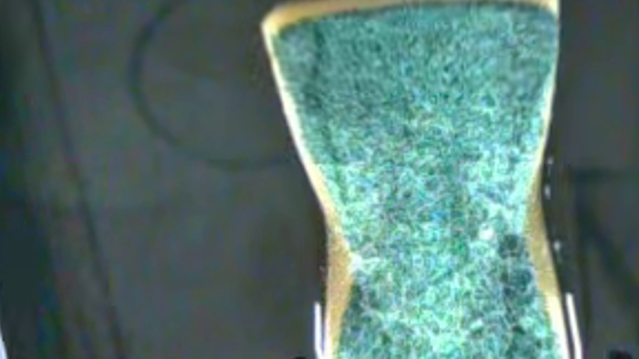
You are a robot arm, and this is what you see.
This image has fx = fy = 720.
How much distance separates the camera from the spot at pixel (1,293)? approx. 18.5 centimeters
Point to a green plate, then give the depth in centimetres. no green plate visible
